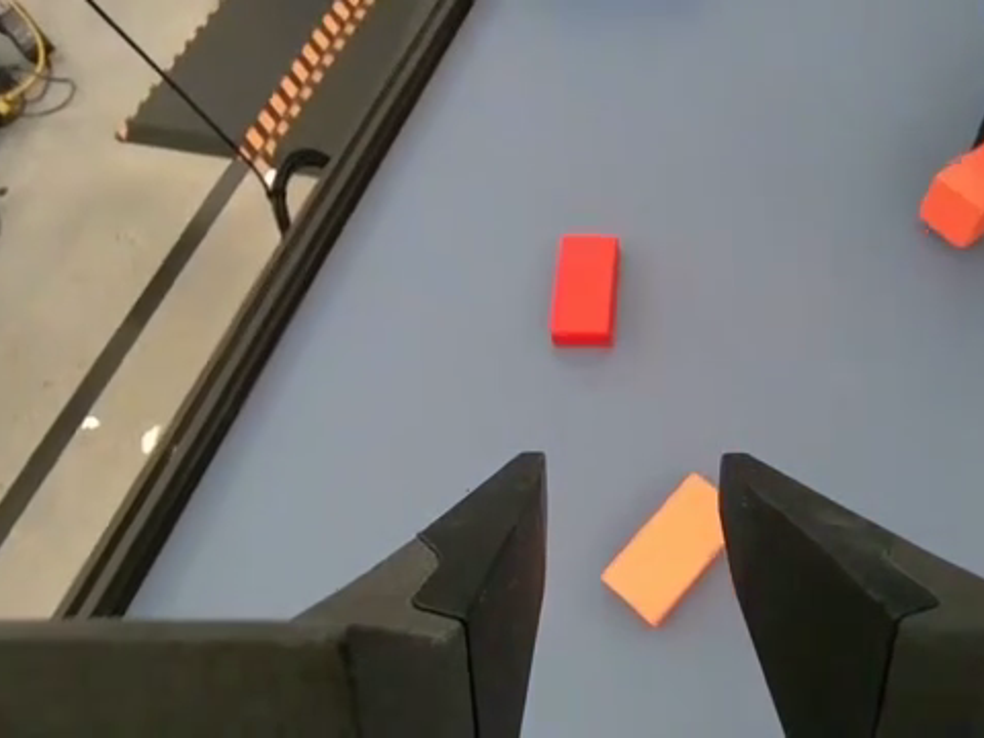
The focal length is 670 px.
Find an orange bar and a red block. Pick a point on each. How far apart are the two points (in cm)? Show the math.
Orange bar: pixel (675, 546), depth ≈ 27.6 cm
Red block: pixel (583, 308), depth ≈ 33.6 cm
Offset across the image ≈ 11.1 cm
Depth offset = 33.6 − 27.6 = 6.0 cm
Straight-line distance = √(offset across the image² + depth offset²) = √(11.1² + 6.0²) = 12.6 cm
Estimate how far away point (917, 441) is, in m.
0.293
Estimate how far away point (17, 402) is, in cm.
151.1
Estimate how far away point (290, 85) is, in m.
1.801
